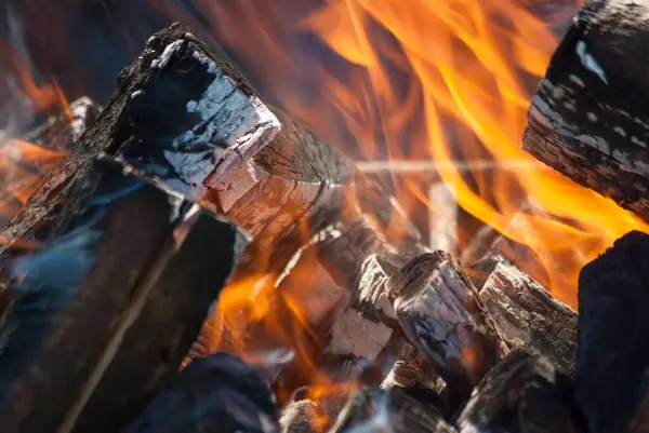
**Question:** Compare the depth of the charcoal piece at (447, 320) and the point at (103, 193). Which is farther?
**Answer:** Probably the charcoal piece at (447, 320).

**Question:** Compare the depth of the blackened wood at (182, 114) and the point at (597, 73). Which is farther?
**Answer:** Probably the blackened wood at (182, 114).

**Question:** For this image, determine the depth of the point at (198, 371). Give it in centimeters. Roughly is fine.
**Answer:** Around 43 centimeters.

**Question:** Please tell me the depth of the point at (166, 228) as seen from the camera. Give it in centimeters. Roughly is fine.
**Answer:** Its depth is about 42 centimeters.

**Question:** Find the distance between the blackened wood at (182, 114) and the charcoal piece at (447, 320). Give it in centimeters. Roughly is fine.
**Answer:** They're about 18 centimeters apart.

